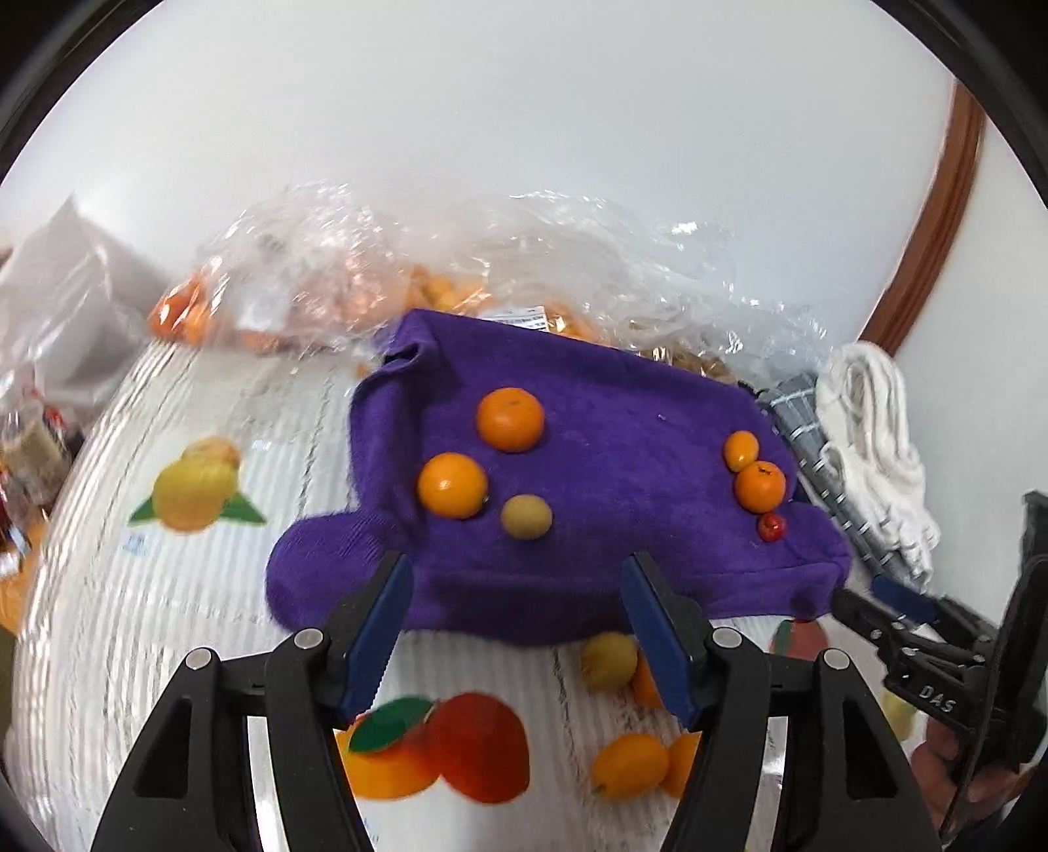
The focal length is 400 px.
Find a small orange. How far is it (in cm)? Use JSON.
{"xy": [511, 418], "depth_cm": 23.4}
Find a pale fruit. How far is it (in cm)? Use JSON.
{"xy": [609, 655], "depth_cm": 15.9}
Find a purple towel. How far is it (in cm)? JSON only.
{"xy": [627, 465], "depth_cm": 27.5}
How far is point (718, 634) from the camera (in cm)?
7.2
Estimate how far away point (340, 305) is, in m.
0.25
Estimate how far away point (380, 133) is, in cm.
26.0
